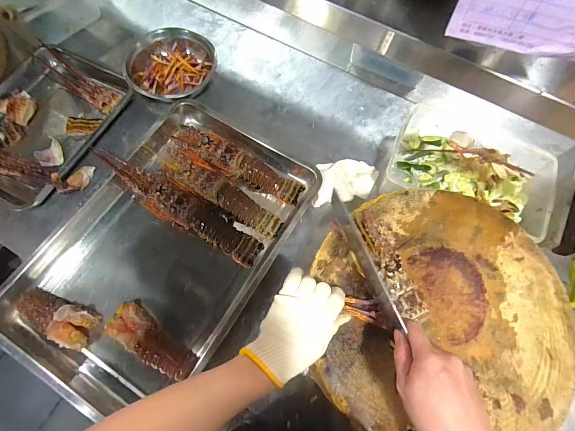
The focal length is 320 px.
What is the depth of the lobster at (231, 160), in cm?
69.2
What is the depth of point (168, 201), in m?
0.62
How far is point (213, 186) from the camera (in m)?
0.64
